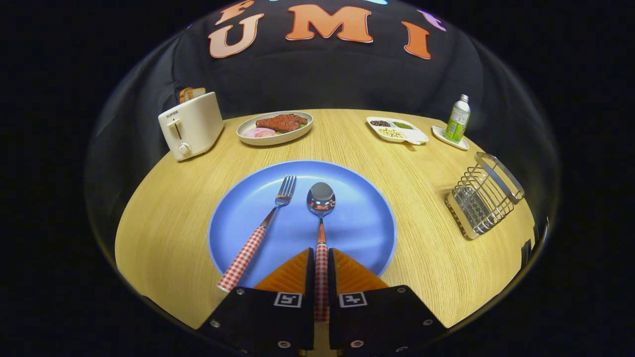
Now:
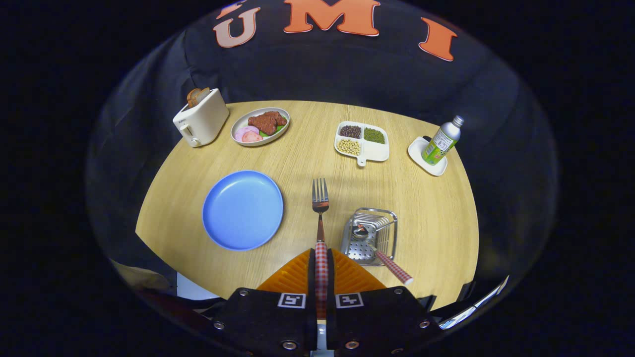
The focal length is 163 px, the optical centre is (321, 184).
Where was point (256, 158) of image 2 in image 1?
[285, 155]
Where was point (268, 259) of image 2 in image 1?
hidden
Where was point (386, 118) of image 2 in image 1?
[396, 115]
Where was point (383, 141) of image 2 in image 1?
[412, 128]
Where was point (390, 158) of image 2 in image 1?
[428, 140]
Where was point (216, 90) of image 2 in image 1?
[213, 93]
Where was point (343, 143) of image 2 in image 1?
[382, 131]
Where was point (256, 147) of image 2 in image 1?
[279, 146]
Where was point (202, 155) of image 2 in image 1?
[193, 168]
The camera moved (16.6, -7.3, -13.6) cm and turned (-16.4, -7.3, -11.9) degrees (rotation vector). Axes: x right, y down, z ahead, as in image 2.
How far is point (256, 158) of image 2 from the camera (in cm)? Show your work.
In image 1: (285, 155)
Lens distortion: too large to triangulate
Depth ~ 40.7 cm
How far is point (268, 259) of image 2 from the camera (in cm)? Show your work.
In image 1: hidden, so can't triangulate
Depth ~ 27.6 cm
